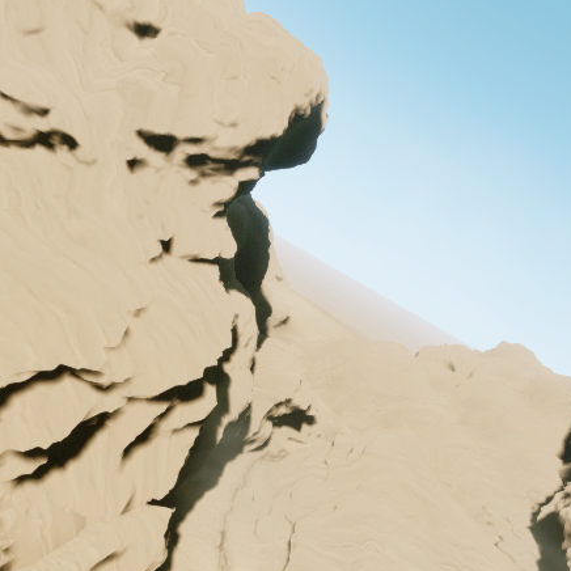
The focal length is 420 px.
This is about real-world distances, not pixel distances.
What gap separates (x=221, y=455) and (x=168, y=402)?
2254 cm

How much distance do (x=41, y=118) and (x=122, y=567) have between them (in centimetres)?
2938

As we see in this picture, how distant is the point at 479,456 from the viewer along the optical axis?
219ft

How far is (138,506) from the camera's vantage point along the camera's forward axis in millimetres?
30441

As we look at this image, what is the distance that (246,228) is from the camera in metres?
64.3

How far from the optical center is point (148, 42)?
115 ft

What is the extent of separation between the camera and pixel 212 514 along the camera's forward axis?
4246 centimetres

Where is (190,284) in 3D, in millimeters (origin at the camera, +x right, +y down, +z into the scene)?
(-7118, -79, 33471)

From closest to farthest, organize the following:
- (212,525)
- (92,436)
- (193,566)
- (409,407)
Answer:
(92,436), (193,566), (212,525), (409,407)

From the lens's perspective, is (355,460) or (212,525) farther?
(355,460)

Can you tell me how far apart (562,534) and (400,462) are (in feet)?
89.9

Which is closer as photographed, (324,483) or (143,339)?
(143,339)

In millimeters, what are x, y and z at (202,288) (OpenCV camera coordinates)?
(-6341, 229, 34040)

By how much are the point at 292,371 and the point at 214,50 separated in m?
36.7

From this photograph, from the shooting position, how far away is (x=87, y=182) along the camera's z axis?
31261 millimetres

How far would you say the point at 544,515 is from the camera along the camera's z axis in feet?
184

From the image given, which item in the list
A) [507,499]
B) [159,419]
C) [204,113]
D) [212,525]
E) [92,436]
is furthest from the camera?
[507,499]

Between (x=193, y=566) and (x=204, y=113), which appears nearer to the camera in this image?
(x=204, y=113)

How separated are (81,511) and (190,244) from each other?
1904 centimetres

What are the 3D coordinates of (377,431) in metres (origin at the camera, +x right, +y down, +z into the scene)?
(12.47, 19.39, 54.89)

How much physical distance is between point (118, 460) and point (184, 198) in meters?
19.6

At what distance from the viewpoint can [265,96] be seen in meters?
34.3

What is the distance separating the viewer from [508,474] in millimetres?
65271
